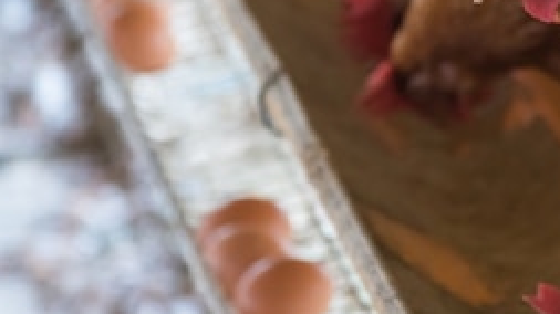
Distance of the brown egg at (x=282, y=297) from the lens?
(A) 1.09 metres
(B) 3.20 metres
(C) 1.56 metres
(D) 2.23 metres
C

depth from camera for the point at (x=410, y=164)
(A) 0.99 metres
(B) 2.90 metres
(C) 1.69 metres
C

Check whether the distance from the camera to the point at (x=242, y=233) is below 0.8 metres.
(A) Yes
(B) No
B

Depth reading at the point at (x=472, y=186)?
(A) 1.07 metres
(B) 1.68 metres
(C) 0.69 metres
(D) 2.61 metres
B

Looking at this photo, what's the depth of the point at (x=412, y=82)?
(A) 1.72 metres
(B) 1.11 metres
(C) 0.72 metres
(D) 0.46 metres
A

